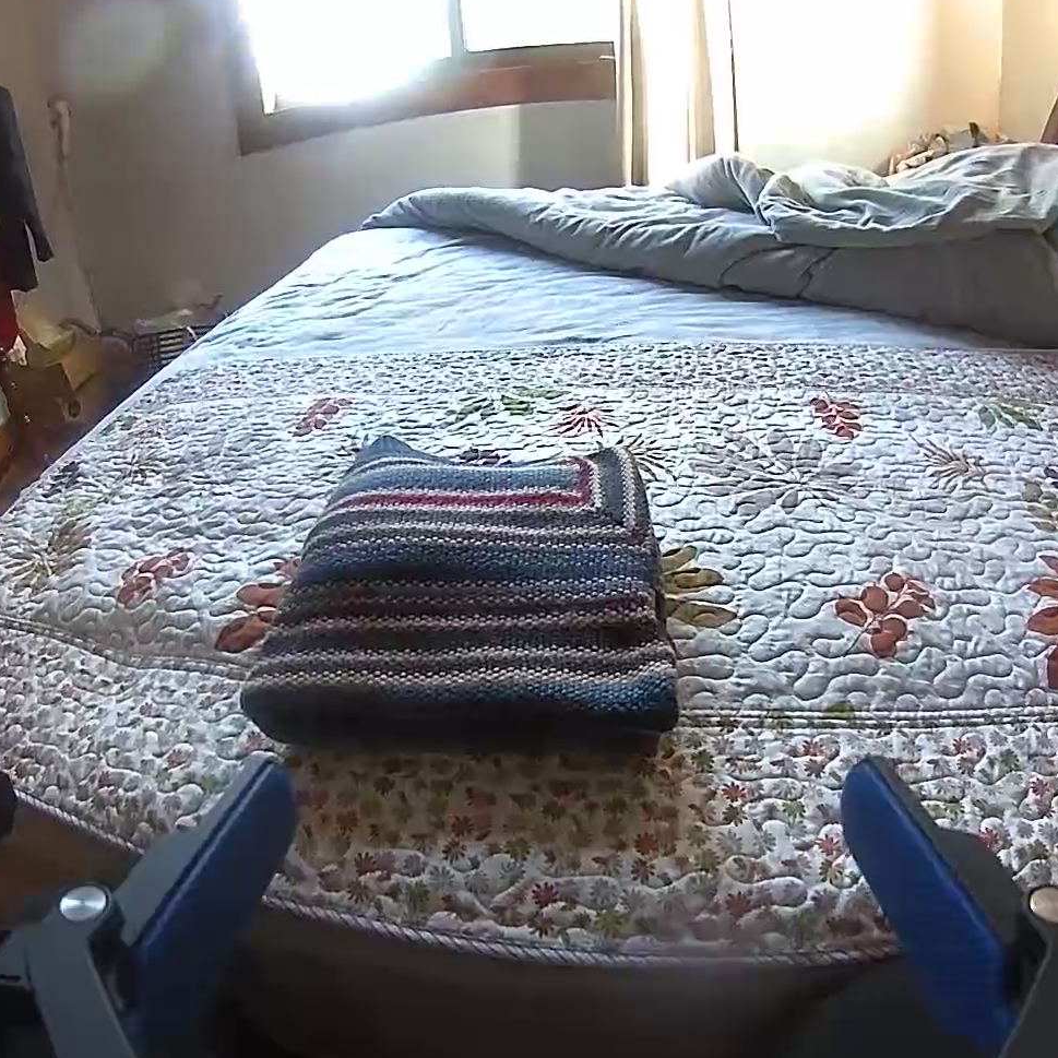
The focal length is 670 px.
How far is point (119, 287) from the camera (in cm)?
219.9
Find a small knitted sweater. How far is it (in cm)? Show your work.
Position in the image: (453, 601)
Edges: (288, 588), (660, 595)
Apparent size = √((660 - 288)² + (595 - 588)²) = 372 px
Physical size ≈ 23.6 cm
Distance from the camera = focal length × physical size / apparent size = 670 × 23.6 / 372 = 42.5 cm
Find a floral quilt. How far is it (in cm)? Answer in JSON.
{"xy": [1023, 577], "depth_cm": 44.9}
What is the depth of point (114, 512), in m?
0.613
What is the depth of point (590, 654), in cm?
37.6
